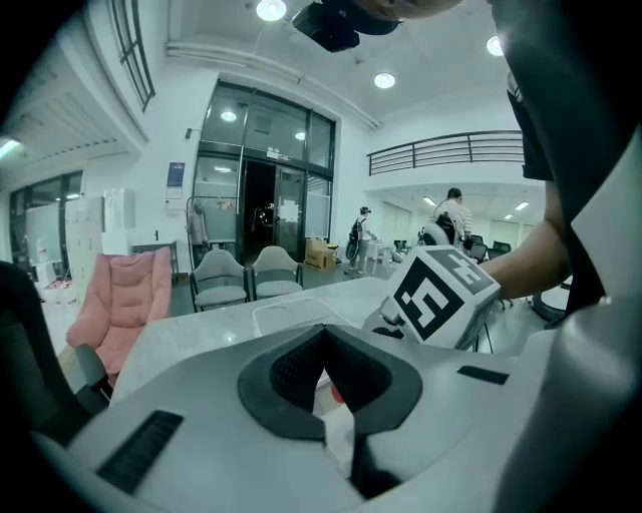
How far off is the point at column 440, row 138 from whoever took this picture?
2.95 meters.
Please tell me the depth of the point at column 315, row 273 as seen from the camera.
3.92 meters.
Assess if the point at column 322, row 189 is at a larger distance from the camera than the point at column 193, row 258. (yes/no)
Yes.
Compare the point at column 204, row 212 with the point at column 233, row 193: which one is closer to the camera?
The point at column 204, row 212.
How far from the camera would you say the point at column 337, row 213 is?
4.78 meters.
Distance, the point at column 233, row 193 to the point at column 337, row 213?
3.09 meters.
